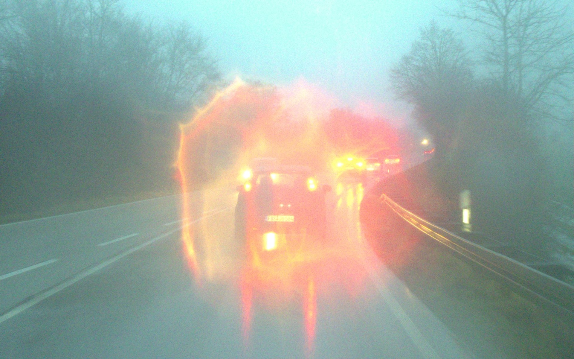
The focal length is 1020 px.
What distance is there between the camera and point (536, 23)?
28.1 metres

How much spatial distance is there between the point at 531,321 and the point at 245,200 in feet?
25.8

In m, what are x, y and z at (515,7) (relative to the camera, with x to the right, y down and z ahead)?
(6.72, -4.88, 29.88)

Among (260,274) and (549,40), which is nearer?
(260,274)

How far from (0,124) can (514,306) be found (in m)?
27.0

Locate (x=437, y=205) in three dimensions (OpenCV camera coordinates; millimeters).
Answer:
(1982, 387, 13292)

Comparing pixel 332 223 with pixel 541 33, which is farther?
pixel 541 33

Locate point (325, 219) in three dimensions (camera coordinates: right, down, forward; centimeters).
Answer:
(68, 73, 1730)

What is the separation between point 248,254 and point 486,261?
5245mm

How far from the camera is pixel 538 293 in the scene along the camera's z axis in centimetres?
1125

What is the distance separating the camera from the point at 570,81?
92.0 feet

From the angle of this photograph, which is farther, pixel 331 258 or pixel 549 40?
pixel 549 40

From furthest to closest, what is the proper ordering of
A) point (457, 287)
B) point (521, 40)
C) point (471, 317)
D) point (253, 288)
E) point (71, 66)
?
1. point (71, 66)
2. point (521, 40)
3. point (253, 288)
4. point (457, 287)
5. point (471, 317)

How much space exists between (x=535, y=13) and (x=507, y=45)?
159 centimetres

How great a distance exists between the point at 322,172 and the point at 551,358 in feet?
32.4

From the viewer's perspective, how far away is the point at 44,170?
132 feet

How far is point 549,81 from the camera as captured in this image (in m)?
28.4

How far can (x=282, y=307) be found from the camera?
56.6 ft

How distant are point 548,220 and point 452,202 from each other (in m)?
15.6

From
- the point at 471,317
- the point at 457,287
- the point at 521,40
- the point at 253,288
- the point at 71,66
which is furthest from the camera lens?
the point at 71,66

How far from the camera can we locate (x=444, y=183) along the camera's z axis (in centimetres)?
1323

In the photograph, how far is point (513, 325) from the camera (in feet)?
30.3

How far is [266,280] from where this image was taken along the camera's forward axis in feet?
56.7
